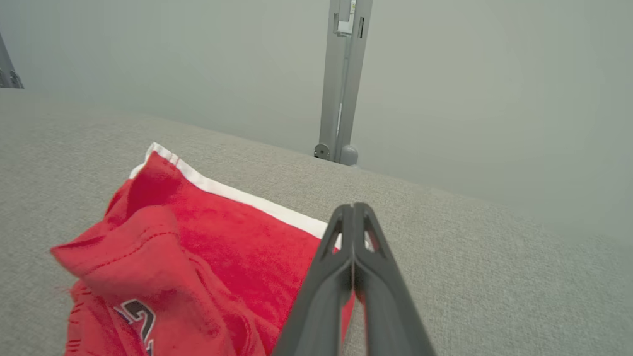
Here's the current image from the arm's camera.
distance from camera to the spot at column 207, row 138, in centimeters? 38.9 cm
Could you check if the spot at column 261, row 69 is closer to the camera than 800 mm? Yes
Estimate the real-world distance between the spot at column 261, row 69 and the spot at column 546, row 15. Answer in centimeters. 46.0 cm
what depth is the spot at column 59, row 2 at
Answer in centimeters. 68.0 cm
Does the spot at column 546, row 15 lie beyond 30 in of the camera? No
